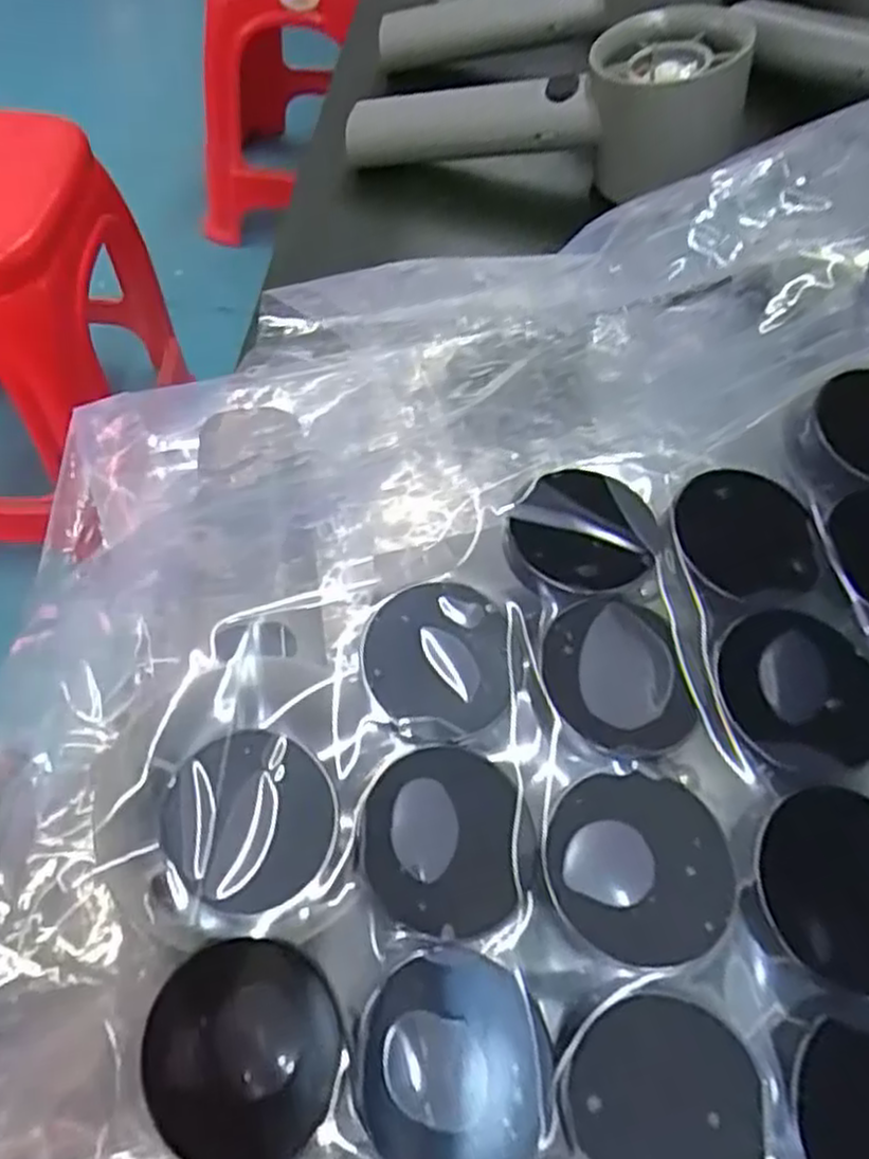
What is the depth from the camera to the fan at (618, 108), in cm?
34.3
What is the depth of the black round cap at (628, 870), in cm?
13.0
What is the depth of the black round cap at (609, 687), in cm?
14.8
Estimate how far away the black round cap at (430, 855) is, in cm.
13.5
